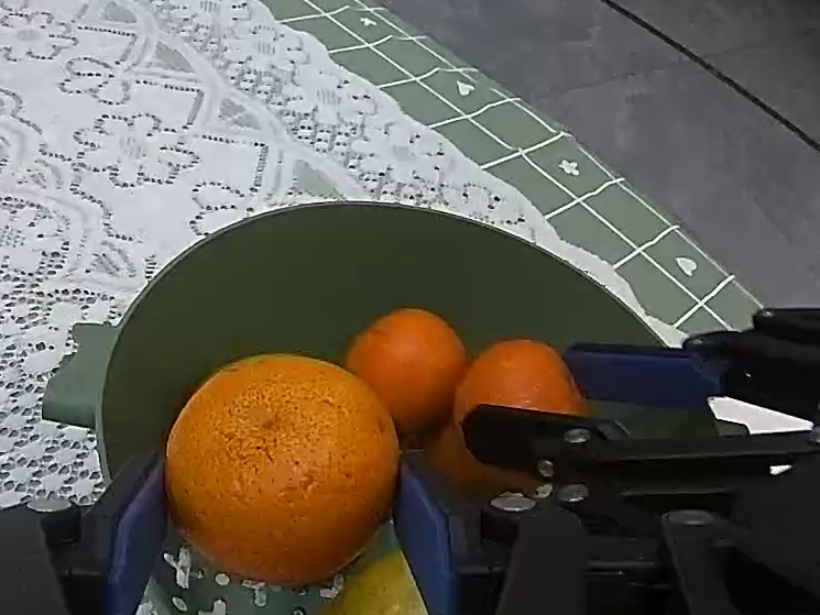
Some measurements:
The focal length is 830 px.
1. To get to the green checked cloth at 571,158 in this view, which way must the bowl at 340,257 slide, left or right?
right
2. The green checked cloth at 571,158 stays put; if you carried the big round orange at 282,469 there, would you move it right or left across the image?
right
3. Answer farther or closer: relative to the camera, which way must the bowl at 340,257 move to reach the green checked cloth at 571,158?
farther
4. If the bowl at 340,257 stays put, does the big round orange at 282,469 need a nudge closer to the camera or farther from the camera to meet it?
farther
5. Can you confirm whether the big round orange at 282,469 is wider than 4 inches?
no
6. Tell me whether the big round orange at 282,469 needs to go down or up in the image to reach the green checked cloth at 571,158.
up
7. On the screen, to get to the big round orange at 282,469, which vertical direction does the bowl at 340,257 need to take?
down
